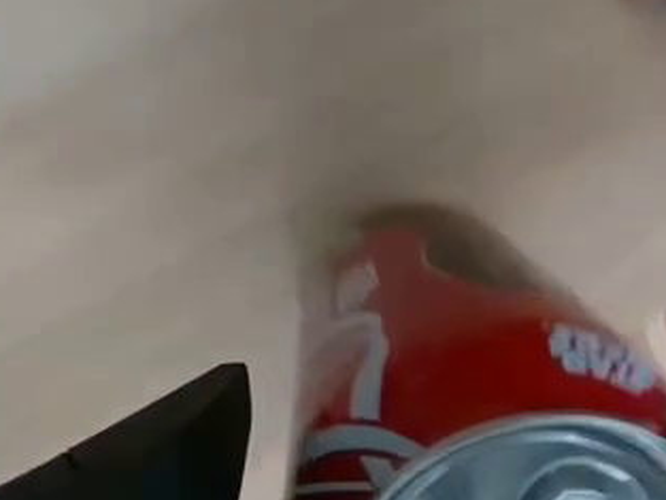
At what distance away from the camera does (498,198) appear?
0.198 metres

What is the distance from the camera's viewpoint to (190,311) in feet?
0.675

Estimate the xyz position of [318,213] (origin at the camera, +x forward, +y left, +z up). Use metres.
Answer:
(0.200, 0.003, 0.010)

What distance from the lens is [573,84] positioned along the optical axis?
0.191 m

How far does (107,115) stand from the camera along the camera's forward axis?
0.192 meters

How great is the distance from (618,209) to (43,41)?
164 millimetres

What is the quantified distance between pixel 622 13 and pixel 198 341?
153mm

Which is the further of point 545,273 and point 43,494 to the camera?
point 545,273

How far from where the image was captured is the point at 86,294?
0.669ft

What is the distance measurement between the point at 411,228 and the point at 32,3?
113mm

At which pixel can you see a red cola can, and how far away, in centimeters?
(492, 467), 7.8 centimeters

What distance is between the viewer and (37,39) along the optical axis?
18.8 centimetres

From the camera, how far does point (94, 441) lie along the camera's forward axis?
3.10 inches

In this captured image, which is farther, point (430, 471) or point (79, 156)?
point (79, 156)

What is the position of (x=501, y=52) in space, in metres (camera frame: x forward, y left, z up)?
(0.189, -0.047, 0.055)

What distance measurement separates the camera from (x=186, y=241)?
201 mm

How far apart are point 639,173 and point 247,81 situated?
11.5 centimetres
